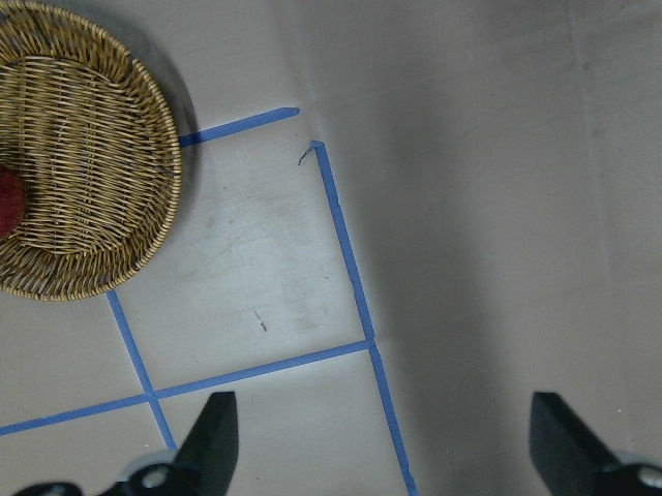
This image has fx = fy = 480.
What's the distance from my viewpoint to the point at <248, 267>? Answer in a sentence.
The depth of the point at <248, 267> is 0.469m.

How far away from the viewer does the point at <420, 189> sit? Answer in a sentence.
The picture puts the point at <420, 189> at a depth of 0.448m.

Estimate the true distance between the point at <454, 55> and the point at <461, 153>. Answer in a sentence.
Between the point at <454, 55> and the point at <461, 153>, the distance is 0.086m.

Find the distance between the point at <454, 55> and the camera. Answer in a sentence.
The point at <454, 55> appears at a camera distance of 0.421m.

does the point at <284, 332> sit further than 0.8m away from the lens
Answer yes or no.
no

